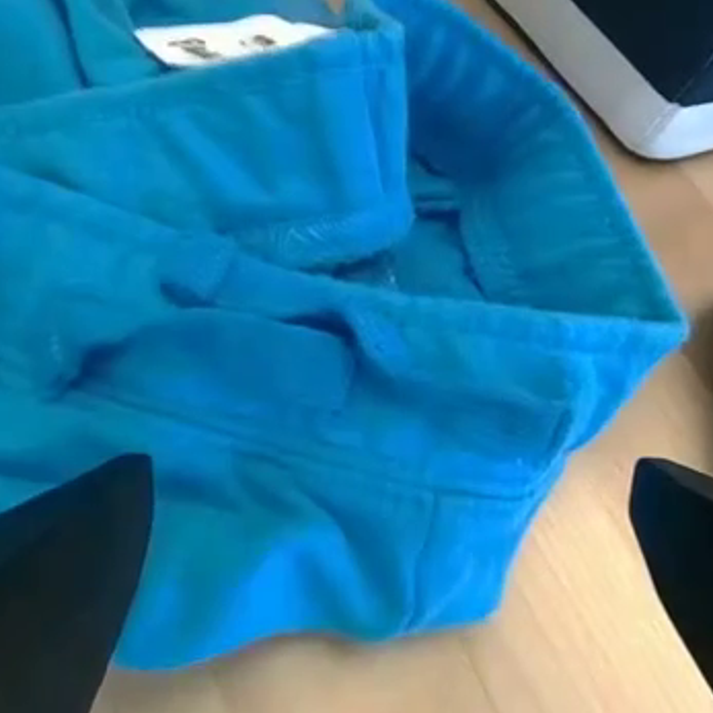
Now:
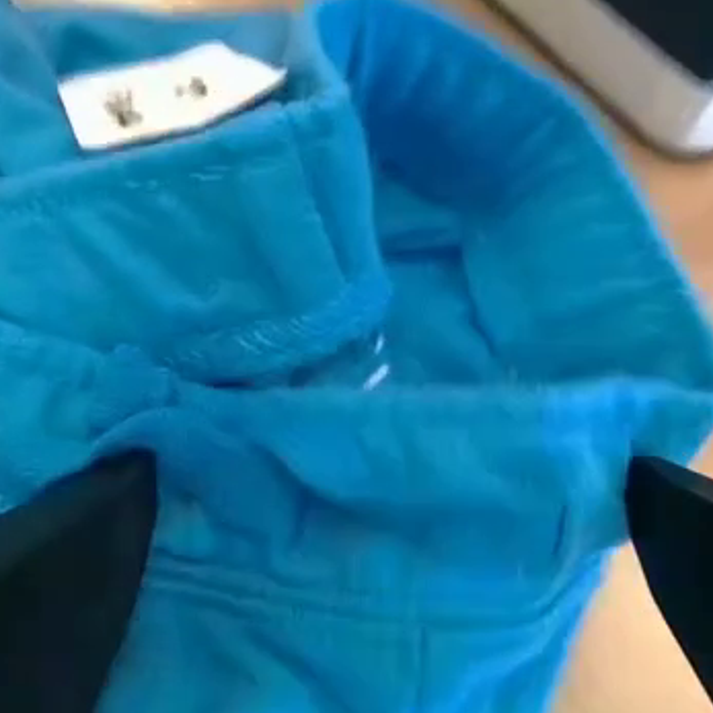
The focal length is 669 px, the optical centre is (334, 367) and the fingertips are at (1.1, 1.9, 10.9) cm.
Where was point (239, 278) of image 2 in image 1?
[302, 177]
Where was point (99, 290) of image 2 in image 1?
[178, 184]
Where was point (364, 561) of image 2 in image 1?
[394, 434]
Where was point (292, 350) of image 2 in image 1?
[337, 247]
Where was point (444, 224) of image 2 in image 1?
[449, 192]
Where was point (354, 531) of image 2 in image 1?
[389, 409]
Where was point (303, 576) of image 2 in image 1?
[342, 441]
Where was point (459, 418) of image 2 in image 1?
[488, 326]
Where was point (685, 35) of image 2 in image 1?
[655, 62]
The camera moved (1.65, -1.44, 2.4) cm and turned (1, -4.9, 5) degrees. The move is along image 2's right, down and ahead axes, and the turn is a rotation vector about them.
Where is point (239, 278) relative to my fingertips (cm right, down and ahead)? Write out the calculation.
Same point in image 1: (302, 177)
Lens distortion: small
Corrected for the turn = (302, 177) rotated by (-1, 4.9, -5) degrees = (343, 191)
Shift in x = 343 - 239 = 104 px
Pixels from centre = 343 - 334 = 9 px
Depth = (focal length * move right - pixels from centre * move ahead) / shift = (669 * 1.65 - 9 * 2.4) / 104 = (1103.85 - 21.6) / 104 = 1082.25 / 104 = 10.4 cm
Right of the camera = (x - centre x) * depth / focal length = (239 - 334) * 10.4 / 669 = -1.5 cm
Down from the camera = (y - centre y) * depth / focal length = (278 - 367) * 10.4 / 669 = -1.4 cm
From the fingertips = (right, down, depth) - fingertips = (-1.5, -1.4, 10.4) - (1.1, 1.9, 10.9) = (-2.6, -3.3, -0.5) cm
Between the fingers? no
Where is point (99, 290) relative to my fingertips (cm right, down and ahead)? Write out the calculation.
Same point in image 1: (178, 184)
Lens distortion: small
Corrected for the turn = (178, 184) rotated by (-1, 4.9, -5) degrees = (223, 211)
Shift in x = 223 - 99 = 124 px
Pixels from centre = 223 - 334 = -111 px
Depth = (focal length * move right - pixels from centre * move ahead) / shift = (669 * 1.65 - (-111) * 2.4) / 124 = (1103.85 - (-266.4)) / 124 = 1370.25 / 124 = 11.1 cm
Right of the camera = (x - centre x) * depth / focal length = (99 - 334) * 11.1 / 669 = -3.9 cm
Down from the camera = (y - centre y) * depth / focal length = (290 - 367) * 11.1 / 669 = -1.3 cm
From the fingertips = (right, down, depth) - fingertips = (-3.9, -1.3, 11.1) - (1.1, 1.9, 10.9) = (-5.0, -3.2, 0.2) cm
Between the fingers? no
